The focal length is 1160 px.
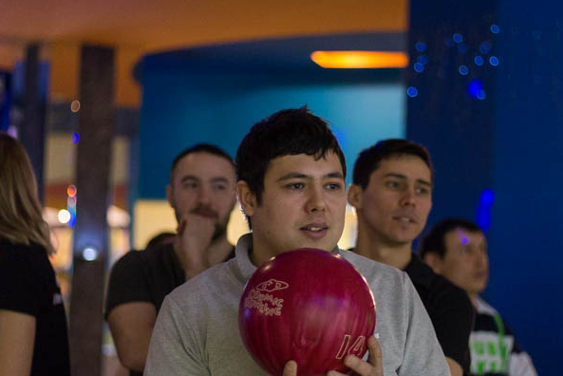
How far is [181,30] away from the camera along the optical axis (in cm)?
887

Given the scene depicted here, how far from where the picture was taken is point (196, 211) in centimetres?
311

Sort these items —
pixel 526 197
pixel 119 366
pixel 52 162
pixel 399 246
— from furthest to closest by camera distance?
pixel 52 162, pixel 526 197, pixel 119 366, pixel 399 246

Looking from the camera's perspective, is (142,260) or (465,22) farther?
(465,22)

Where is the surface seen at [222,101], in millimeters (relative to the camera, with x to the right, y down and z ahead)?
(-525, -777, 10421)

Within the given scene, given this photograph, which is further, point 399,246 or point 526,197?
point 526,197

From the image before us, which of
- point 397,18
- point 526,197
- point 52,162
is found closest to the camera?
point 526,197

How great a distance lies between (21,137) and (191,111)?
159cm

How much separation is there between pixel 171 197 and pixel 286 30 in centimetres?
549

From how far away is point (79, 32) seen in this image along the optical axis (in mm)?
9233

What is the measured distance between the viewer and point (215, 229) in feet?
10.2

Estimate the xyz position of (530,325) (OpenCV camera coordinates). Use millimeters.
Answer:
(1155, 637, 5332)

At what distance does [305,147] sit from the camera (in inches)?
75.1

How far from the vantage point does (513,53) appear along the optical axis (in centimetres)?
540

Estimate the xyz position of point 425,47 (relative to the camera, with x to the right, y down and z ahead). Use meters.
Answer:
(0.71, -0.70, 5.73)

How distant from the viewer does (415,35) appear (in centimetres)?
580

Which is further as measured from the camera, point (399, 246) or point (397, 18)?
point (397, 18)

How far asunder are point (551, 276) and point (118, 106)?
9.02 meters

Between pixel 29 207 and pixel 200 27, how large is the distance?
5.89 m

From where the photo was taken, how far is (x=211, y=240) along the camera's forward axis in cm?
306

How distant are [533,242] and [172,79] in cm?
564

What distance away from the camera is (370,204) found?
2910 mm

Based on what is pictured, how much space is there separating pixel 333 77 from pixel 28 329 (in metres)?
7.97
